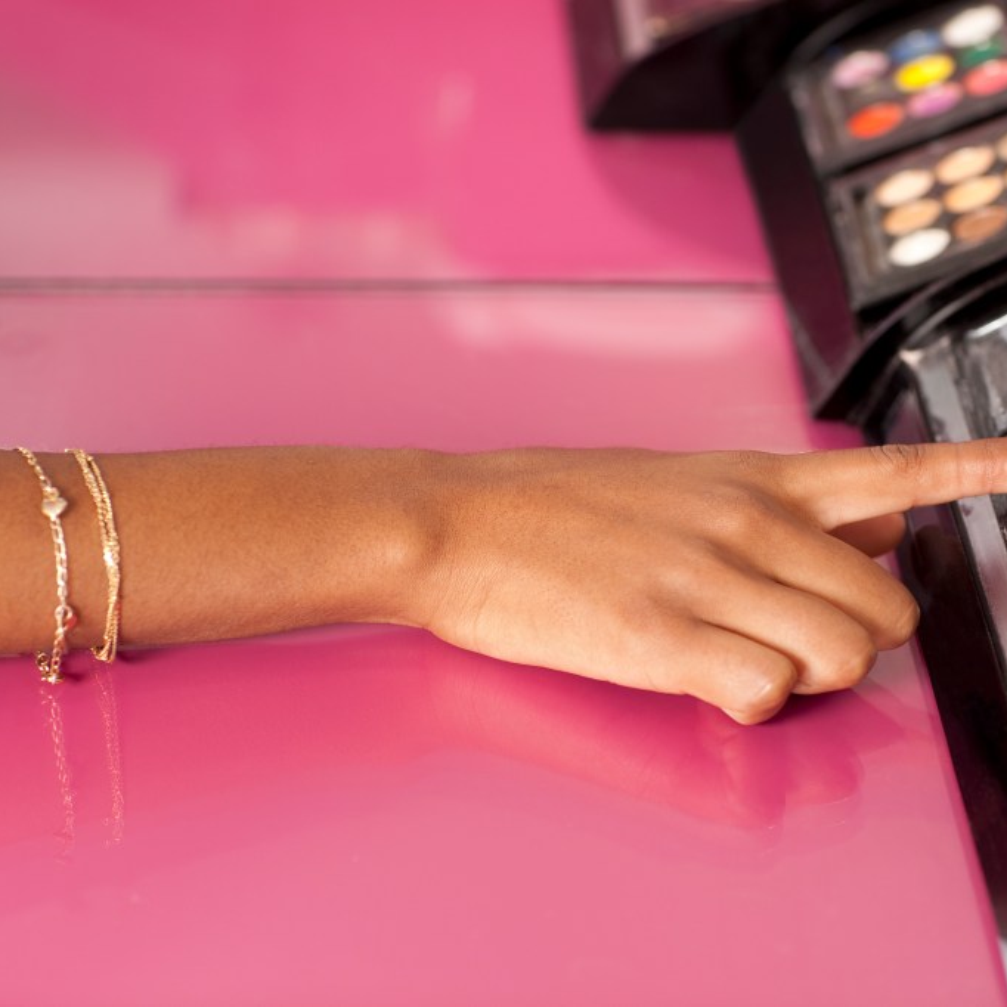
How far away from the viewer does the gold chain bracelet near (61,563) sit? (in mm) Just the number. 651
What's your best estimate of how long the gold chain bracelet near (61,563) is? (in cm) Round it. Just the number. 6
